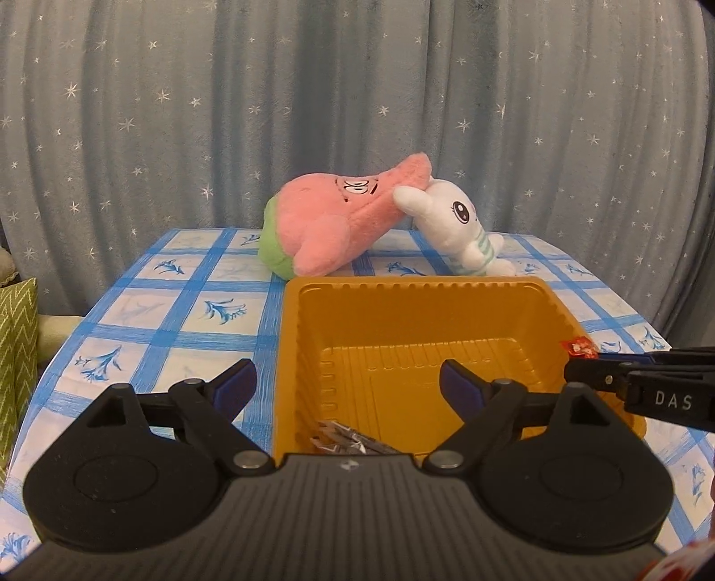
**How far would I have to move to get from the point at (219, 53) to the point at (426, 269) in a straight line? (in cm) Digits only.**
52.3

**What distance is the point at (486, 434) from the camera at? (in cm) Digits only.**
6.7

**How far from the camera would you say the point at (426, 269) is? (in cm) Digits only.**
48.3

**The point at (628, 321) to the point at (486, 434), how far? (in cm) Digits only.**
49.9

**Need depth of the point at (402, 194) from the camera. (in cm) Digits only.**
37.0

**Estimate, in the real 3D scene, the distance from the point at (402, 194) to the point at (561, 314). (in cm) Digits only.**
21.7

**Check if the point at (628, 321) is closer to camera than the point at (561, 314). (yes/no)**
no

